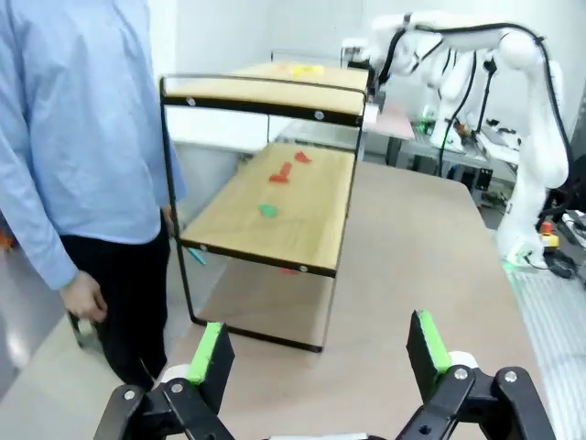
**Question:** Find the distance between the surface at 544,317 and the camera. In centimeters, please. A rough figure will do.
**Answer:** ~71 centimeters

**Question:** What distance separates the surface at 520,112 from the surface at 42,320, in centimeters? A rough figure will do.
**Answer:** ~452 centimeters

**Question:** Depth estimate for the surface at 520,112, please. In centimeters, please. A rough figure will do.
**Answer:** ~293 centimeters

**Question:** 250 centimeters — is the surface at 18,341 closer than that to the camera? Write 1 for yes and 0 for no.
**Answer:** 1

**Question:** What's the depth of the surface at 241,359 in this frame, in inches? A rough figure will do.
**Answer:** ~17 inches

